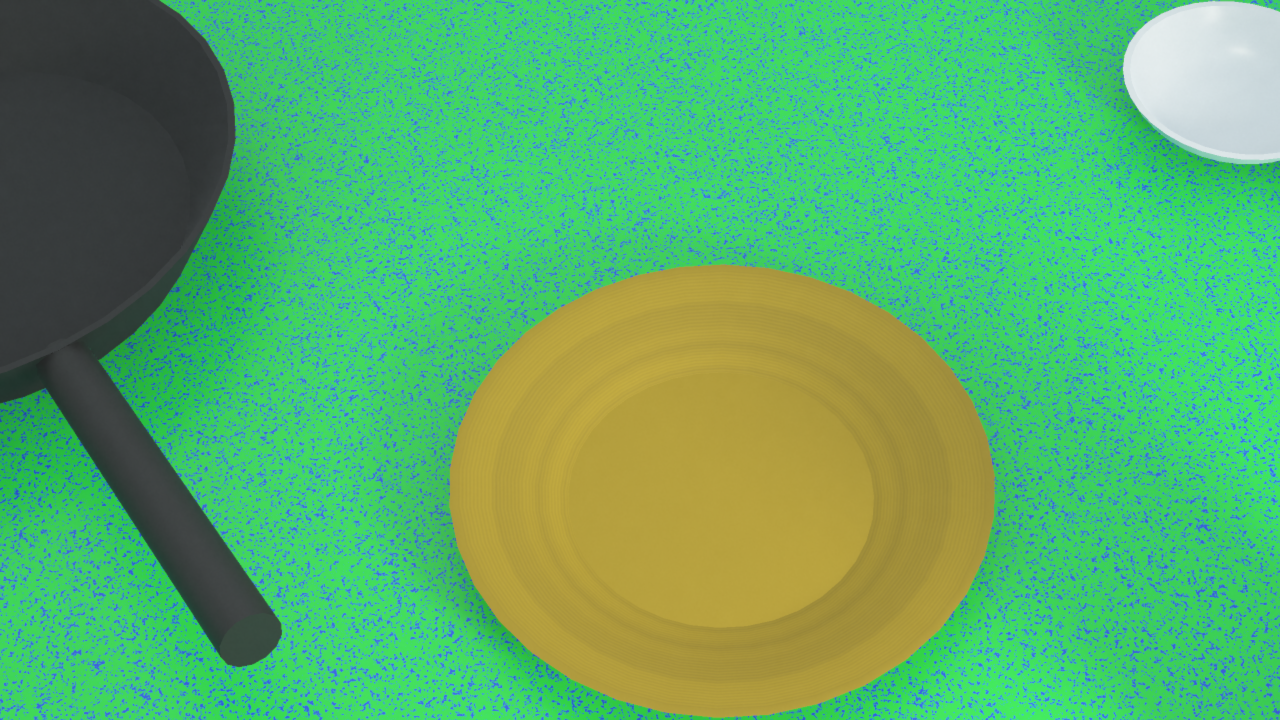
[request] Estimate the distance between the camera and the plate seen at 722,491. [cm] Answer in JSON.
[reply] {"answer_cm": 74.3}
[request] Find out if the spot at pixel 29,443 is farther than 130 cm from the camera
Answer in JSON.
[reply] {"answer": false}
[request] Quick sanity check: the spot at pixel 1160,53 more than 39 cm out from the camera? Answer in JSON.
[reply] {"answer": true}
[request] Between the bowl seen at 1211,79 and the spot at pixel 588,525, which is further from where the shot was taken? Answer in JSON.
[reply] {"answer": "bowl seen at 1211,79"}
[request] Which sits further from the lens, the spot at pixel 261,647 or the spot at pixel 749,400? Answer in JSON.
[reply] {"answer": "spot at pixel 749,400"}
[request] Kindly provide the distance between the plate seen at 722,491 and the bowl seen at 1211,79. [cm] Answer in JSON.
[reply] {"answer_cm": 30.7}
